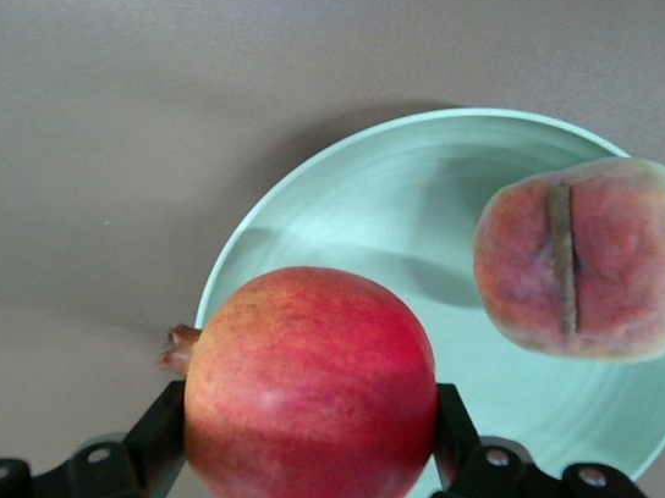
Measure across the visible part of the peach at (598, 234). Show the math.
Real span ≈ 6.6 cm
Endpoints: (598, 160), (598, 358)
Apparent span = 358 - 160 = 198 px
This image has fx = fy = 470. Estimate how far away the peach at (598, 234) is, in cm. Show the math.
Depth = focal length · real span / apparent span = 470 · 6.6 / 198 = 15.7 cm
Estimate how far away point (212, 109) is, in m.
0.20
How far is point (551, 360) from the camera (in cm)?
23.3
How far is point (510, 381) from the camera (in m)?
0.24
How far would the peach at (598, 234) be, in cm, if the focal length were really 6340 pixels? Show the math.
Depth = focal length · real span / apparent span = 6340 · 6.6 / 198 = 211.3 cm
